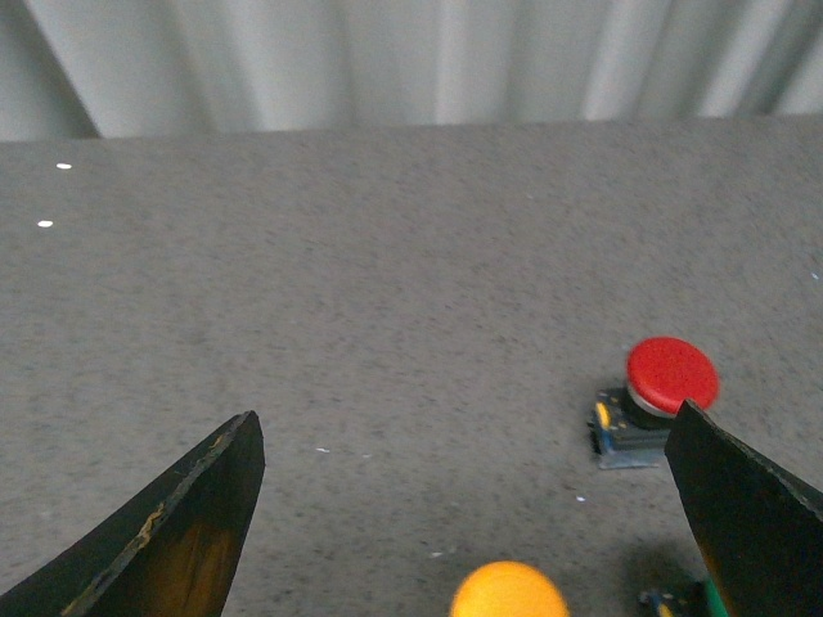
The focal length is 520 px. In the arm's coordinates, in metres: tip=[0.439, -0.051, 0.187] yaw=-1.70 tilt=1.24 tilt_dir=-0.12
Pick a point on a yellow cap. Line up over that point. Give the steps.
Yellow cap: pixel (504, 588)
Spot straight below the gripper: (432, 611)
Offset right in the image ~ 0.021 m
Offset up in the image ~ -0.007 m, ignoring height (the point only appears above the landing spot because of the viewpoint)
Image right, in the arm's axes = (cos(yaw), sin(yaw)) = (cos(-1.70), sin(-1.70)) = (-0.129, -0.992)
Image up, in the arm's axes = (-sin(yaw), cos(yaw)) = (0.992, -0.129)
Move = offset right * image right + offset up * image up = 0.021 * (-0.129, -0.992) + (-0.007) * (0.992, -0.129) = (-0.010, -0.020) m
New position = tip + move = (0.439, -0.051) + (-0.010, -0.020) = (0.429, -0.071) m
Length of the move = sqrt((-0.010)**2 + (-0.020)**2) = 0.022 m
Already lined up (within 0.02 m)? 0.022 >= 0.02, so no
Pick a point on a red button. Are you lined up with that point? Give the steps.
Red button: pixel (670, 372)
Spot straight below the gripper: (432, 611)
Offset right in the image ~ 0.101 m
Offset up in the image ~ 0.077 m
Image right, in the arm's axes = (cos(yaw), sin(yaw)) = (cos(-1.70), sin(-1.70)) = (-0.129, -0.992)
Image up, in the arm's axes = (-sin(yaw), cos(yaw)) = (0.992, -0.129)
Move = offset right * image right + offset up * image up = 0.101 * (-0.129, -0.992) + 0.077 * (0.992, -0.129) = (0.063, -0.110) m
New position = tip + move = (0.439, -0.051) + (0.063, -0.110) = (0.502, -0.161) m
Length of the move = sqrt(0.063**2 + (-0.110)**2) = 0.127 m
Lined up (within 0.02 m)? 0.127 >= 0.02, so no
